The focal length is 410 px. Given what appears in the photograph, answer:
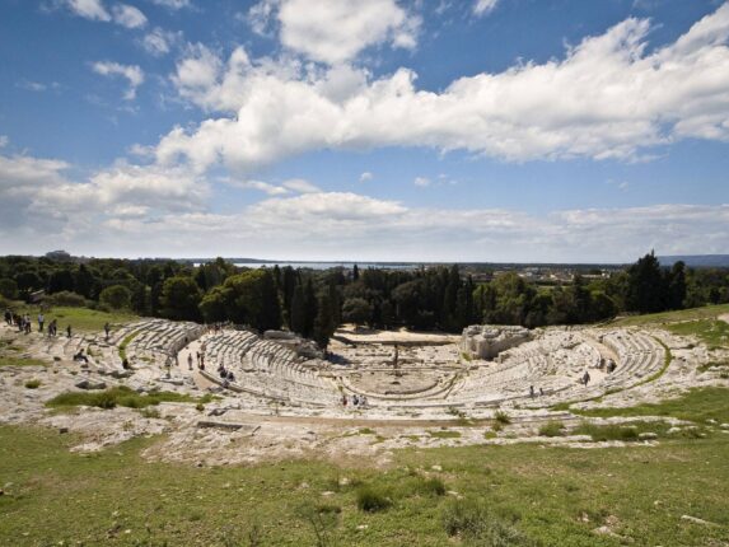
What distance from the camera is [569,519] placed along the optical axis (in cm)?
821

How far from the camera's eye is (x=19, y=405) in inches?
669

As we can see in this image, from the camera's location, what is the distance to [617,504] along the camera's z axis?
8.86 meters

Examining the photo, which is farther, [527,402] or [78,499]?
[527,402]

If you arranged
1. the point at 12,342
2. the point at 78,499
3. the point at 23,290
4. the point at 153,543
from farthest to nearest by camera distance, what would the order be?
the point at 23,290 → the point at 12,342 → the point at 78,499 → the point at 153,543

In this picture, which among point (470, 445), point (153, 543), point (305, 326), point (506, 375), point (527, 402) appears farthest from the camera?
point (305, 326)

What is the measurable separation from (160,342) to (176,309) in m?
26.2

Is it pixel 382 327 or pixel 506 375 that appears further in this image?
pixel 382 327

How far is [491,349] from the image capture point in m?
49.7

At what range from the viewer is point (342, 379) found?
39727mm

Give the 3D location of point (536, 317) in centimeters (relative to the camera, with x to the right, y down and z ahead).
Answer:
(2849, 736, 6609)

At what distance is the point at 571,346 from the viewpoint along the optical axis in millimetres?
39915

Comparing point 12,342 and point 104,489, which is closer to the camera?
point 104,489

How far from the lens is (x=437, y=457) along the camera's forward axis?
42.6ft

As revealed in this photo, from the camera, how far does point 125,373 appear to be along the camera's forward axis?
24.3 m

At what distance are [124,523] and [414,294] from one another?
7130 cm

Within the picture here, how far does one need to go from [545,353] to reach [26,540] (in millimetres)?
41113

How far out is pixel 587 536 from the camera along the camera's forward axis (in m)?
7.57

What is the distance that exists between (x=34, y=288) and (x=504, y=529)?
8503 centimetres

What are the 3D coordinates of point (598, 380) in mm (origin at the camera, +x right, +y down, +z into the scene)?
(16667, 7678, 28097)

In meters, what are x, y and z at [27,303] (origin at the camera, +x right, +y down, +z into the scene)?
(-40.54, 3.71, 53.03)

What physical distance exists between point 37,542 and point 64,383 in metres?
15.0

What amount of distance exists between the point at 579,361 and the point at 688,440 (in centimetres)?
2216
